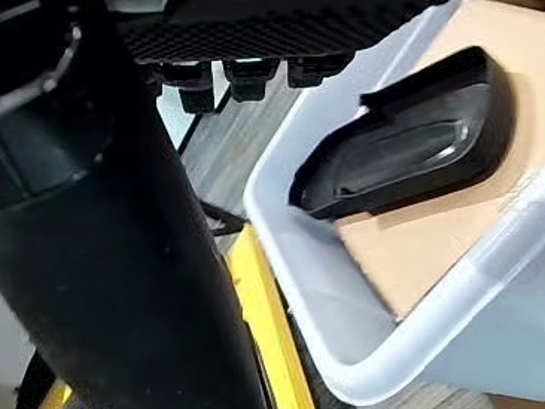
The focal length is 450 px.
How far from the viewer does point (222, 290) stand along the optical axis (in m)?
0.081

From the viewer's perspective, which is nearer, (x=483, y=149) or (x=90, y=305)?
(x=90, y=305)

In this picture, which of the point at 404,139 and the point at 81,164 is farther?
the point at 404,139

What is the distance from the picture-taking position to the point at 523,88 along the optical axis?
0.432 metres

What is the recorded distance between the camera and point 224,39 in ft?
0.233

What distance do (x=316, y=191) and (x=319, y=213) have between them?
0.097 ft

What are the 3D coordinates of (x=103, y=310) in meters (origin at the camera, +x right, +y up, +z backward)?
(-0.027, -0.017, -0.067)

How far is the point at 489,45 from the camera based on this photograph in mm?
490

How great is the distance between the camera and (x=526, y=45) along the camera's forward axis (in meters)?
0.447

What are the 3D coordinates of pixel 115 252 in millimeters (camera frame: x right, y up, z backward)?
(-23, -7, -64)

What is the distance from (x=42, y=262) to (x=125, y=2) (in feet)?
0.124

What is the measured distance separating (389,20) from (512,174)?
37.8 centimetres

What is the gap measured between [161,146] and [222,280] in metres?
0.028

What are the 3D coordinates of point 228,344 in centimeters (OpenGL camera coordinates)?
(-0.8, -2.6, -8.2)

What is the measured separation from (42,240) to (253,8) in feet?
0.143

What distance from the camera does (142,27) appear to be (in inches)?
2.47

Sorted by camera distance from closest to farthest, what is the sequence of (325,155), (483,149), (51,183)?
(51,183), (483,149), (325,155)

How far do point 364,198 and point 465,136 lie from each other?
11.7 cm

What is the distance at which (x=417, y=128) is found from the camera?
19.18 inches

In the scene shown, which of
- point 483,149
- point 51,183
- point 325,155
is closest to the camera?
point 51,183

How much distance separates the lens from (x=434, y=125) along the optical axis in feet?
1.543

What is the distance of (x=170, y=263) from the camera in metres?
0.070

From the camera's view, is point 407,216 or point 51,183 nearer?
point 51,183
